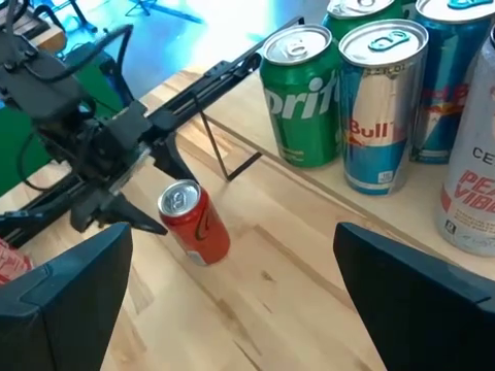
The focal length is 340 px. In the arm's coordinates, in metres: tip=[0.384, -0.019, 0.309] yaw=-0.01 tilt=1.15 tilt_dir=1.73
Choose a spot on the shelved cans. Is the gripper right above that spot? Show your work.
Shelved cans: at (382, 103)
Spot straight below the gripper: below the picture
Offset right in the picture ≈ 0.084 m
Offset up in the picture ≈ 0.130 m
Picture right, in the arm's axes = (cos(yaw), sin(yaw)) = (cos(-0.01), sin(-0.01)) = (1.000, -0.010)
Picture up, in the arm's axes = (-sin(yaw), cos(yaw)) = (0.010, 1.000)
Move = offset right × picture right + offset up × picture up = 0.084 × (1.000, -0.010) + 0.130 × (0.010, 1.000) = (0.085, 0.129) m
New position = tip + move = (0.384, -0.019) + (0.085, 0.129) = (0.469, 0.110) m
Distance to move = √(0.085² + 0.129²) = 0.154 m
Lined up (within 0.02 m)? 0.154 ≥ 0.02, so no
